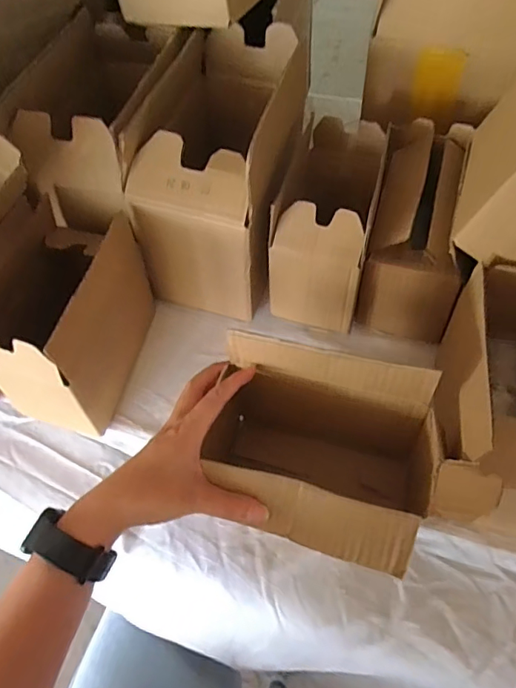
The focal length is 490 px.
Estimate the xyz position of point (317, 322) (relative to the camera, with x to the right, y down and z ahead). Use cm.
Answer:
(6.9, -2.5, 56.5)

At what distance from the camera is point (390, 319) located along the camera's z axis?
55.1 centimetres

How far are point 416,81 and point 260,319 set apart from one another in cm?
32.8

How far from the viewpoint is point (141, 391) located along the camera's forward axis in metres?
0.555

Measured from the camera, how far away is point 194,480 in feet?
1.216

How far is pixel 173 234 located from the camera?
50.6 centimetres

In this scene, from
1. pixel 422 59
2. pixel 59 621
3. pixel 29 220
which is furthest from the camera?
pixel 422 59

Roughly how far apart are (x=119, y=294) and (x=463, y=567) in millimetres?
414

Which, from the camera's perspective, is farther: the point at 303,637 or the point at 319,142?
the point at 319,142

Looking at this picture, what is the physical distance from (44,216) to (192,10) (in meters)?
0.265

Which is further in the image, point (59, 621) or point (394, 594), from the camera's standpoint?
point (394, 594)

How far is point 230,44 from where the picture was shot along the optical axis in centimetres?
56.1

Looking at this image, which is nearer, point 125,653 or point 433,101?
point 125,653

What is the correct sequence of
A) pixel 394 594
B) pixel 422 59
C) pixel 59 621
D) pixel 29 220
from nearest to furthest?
1. pixel 59 621
2. pixel 394 594
3. pixel 29 220
4. pixel 422 59

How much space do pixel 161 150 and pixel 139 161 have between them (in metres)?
0.028

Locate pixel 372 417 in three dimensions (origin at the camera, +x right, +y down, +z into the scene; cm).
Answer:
(11.1, 7.1, 47.5)

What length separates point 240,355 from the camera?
417 mm

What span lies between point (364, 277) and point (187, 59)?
301mm

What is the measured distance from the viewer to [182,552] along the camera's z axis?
0.466m

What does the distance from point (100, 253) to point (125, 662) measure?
40.1cm

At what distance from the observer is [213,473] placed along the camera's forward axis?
378 millimetres

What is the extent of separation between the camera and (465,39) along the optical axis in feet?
1.760

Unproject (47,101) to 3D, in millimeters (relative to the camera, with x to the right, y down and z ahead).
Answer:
(-236, -273, 550)
